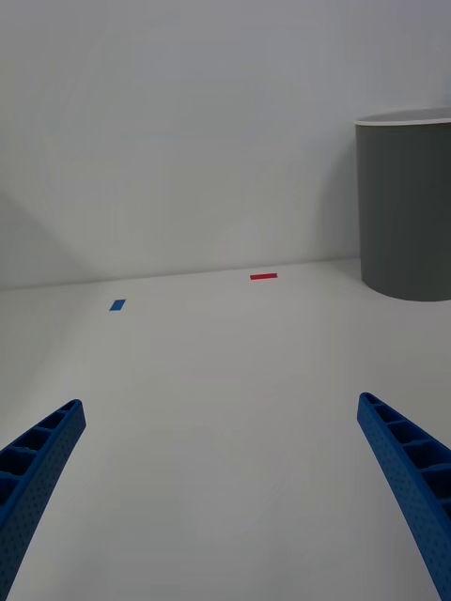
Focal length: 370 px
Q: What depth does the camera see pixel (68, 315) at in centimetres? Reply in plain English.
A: The range from the camera to pixel (68, 315) is 57.0 cm.
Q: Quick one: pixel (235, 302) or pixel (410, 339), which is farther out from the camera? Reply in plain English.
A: For pixel (410, 339) versus pixel (235, 302), the deeper object is pixel (235, 302).
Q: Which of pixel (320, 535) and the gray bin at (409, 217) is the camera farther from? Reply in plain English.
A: As for pixel (320, 535) and the gray bin at (409, 217), the farther away is the gray bin at (409, 217).
